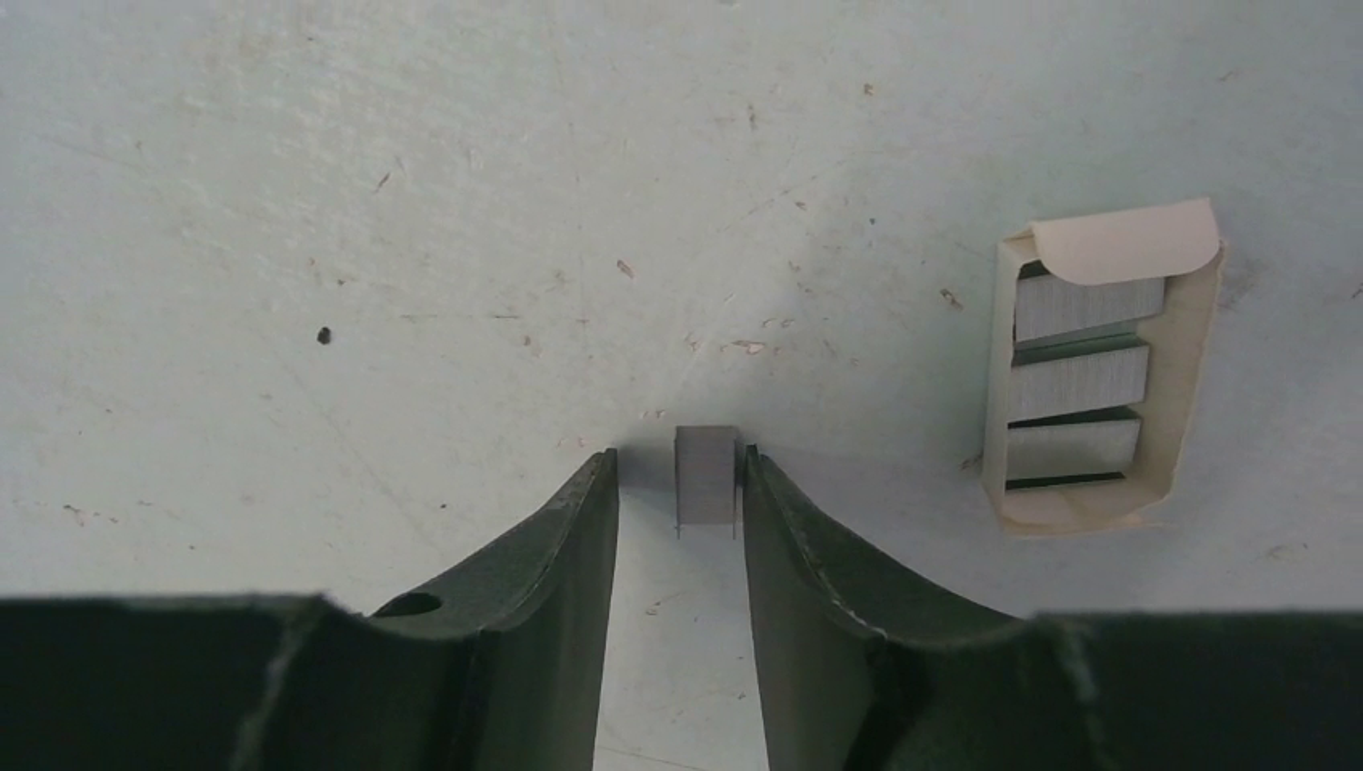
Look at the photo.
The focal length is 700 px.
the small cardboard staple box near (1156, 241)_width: 0.037 m.
